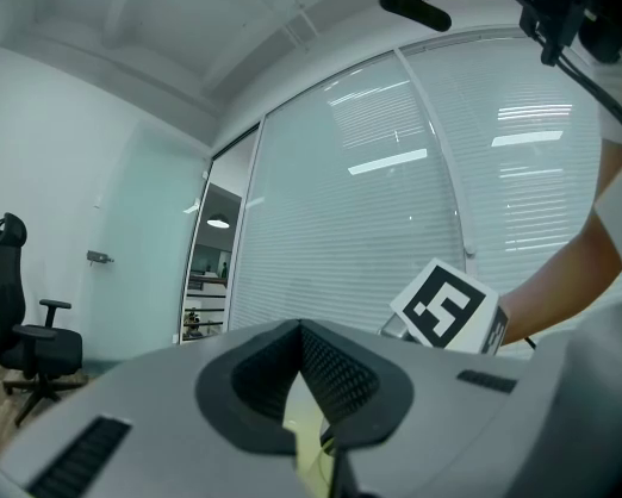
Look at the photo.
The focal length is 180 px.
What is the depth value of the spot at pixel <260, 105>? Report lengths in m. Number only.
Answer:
1.353
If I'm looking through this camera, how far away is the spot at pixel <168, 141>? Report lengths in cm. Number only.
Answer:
133.8
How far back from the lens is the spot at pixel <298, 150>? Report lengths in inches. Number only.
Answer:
37.1
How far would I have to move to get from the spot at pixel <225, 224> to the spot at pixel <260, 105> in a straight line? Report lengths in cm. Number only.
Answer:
223.7
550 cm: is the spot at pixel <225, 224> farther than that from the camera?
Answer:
no
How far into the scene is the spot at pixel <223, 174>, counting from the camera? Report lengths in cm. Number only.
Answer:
204.0
